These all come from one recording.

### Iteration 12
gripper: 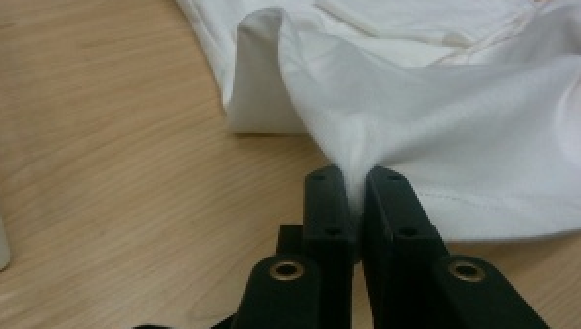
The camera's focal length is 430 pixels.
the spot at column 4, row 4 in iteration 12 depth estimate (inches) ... 13.4

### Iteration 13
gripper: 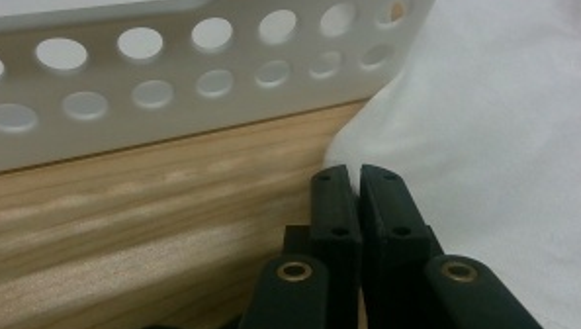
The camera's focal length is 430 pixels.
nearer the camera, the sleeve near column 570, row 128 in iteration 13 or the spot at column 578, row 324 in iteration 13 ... spot at column 578, row 324 in iteration 13
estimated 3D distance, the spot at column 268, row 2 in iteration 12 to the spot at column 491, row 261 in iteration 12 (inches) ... 10.4
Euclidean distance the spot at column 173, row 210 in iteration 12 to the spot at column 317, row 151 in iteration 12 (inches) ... 3.4
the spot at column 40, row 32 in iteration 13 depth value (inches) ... 3.1
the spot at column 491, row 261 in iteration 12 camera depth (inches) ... 7.9
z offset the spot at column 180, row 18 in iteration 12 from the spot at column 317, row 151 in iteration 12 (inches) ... 3.5
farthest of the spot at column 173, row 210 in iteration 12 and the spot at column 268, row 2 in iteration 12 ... spot at column 268, row 2 in iteration 12
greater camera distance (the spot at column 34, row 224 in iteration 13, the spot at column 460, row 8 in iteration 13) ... spot at column 460, row 8 in iteration 13
